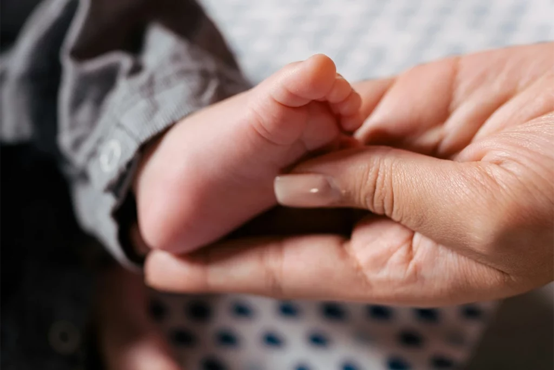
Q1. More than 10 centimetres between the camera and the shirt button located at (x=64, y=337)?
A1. Yes.

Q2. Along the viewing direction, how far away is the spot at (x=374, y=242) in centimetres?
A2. I'd estimate 19.3 centimetres.

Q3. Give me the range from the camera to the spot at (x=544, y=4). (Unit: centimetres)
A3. About 26.3 centimetres from the camera.

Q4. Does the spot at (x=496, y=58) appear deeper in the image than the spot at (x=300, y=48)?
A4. No.

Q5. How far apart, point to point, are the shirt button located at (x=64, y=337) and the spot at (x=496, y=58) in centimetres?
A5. Best guess: 15.2 centimetres.

